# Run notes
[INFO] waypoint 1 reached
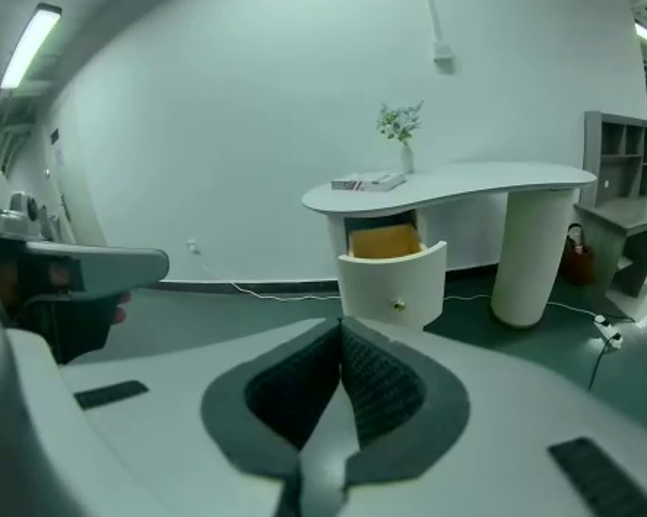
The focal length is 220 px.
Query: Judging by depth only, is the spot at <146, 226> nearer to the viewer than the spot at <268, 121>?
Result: no
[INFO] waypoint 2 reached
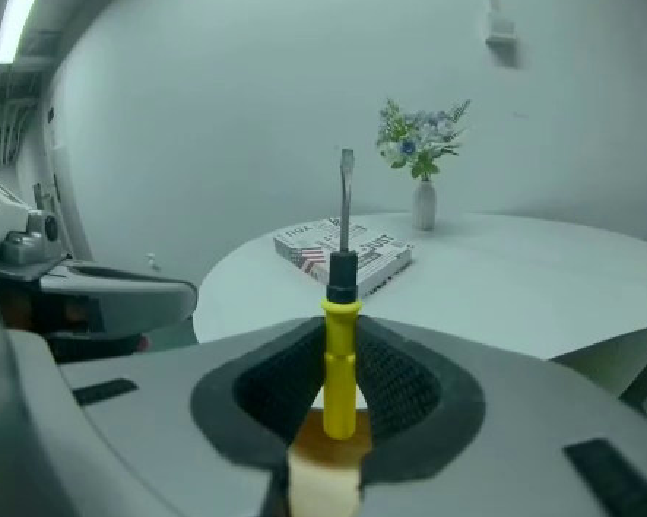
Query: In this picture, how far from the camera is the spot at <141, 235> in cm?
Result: 114
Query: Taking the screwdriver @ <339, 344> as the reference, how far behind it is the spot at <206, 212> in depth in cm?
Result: 78
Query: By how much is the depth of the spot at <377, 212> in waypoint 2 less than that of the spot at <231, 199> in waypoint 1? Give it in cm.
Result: 56
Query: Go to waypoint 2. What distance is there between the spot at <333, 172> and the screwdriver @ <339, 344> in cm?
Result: 64
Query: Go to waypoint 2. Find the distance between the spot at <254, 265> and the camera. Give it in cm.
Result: 45
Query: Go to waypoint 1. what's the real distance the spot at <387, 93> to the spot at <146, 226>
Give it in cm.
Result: 191
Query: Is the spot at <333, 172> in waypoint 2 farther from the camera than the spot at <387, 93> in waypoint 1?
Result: no
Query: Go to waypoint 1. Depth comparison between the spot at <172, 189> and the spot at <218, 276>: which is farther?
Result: spot at <218, 276>
